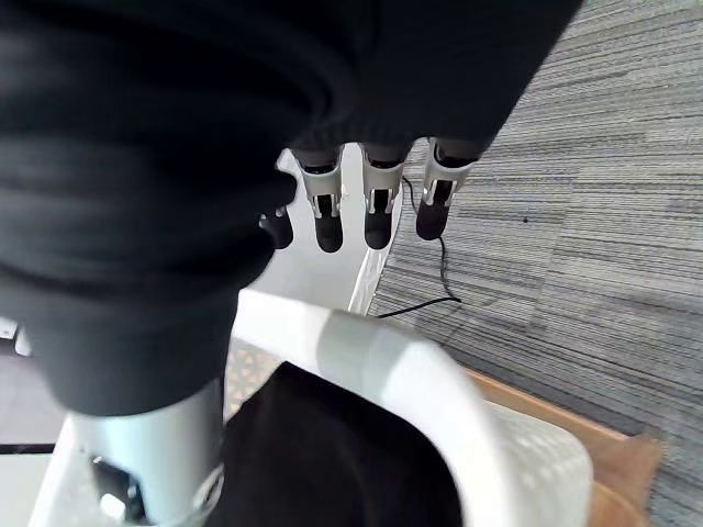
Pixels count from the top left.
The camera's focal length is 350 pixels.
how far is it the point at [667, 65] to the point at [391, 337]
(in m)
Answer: 0.738 m.
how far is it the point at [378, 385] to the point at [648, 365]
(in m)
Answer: 0.514 m.
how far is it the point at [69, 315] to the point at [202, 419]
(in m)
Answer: 0.034 m.
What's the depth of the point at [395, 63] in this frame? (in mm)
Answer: 58 mm.
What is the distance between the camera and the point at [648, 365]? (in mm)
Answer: 455 mm.
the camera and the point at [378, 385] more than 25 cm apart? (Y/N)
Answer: N.
